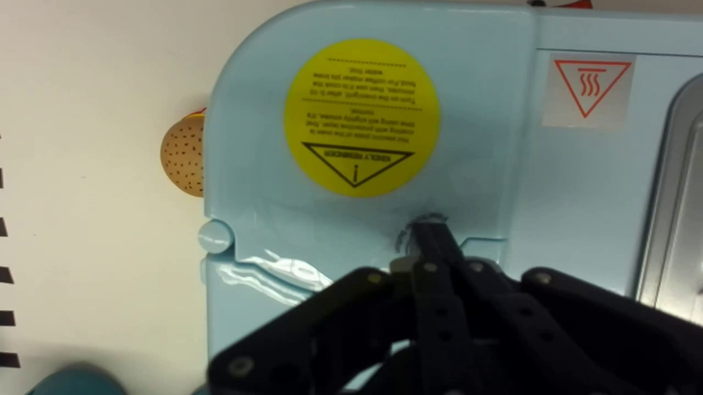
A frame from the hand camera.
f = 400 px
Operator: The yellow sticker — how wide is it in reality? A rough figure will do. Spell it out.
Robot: Six centimetres
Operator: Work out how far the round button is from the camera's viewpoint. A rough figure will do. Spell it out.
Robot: Eighteen centimetres
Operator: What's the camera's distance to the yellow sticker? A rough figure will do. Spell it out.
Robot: Seventeen centimetres
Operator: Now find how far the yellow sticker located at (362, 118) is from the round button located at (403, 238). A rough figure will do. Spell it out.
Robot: Five centimetres
